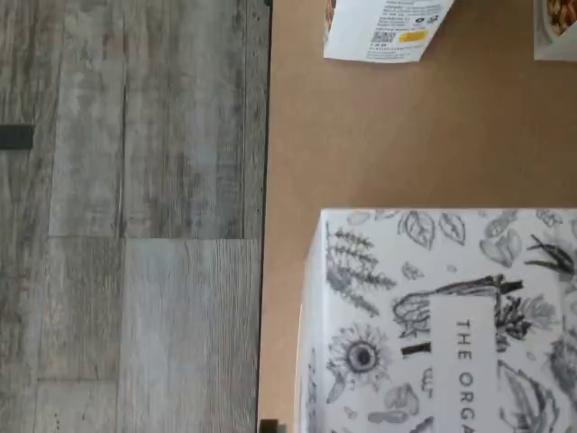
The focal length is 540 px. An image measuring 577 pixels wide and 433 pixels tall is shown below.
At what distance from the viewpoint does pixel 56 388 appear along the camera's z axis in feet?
1.202

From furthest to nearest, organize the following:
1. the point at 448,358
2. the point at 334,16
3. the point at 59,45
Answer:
the point at 59,45
the point at 334,16
the point at 448,358

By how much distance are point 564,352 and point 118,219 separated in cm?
32.1

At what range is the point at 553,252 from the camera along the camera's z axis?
12.9 cm

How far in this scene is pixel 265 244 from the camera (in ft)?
1.032

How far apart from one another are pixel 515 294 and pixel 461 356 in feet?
0.063

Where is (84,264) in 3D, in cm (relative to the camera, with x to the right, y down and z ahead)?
(-14.7, 2.7, 37.9)

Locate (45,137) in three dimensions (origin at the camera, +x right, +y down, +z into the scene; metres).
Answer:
(-0.179, -0.063, 0.391)

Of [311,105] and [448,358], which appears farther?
[311,105]

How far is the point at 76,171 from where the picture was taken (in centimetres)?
38.8

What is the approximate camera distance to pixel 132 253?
38.1 cm

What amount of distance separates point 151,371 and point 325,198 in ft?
0.562

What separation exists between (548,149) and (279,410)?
0.218m

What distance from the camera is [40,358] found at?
36.9 centimetres

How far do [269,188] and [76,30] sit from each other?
0.684 ft

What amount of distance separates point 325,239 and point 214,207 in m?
0.266

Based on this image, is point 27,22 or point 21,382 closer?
point 21,382

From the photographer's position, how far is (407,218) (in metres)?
0.131

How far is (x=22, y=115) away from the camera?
0.392m

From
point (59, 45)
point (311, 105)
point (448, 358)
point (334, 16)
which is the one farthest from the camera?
point (59, 45)

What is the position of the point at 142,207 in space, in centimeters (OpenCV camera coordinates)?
(-10.9, -1.4, 38.6)

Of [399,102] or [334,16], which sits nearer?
[334,16]

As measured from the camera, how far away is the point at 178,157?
39.3cm
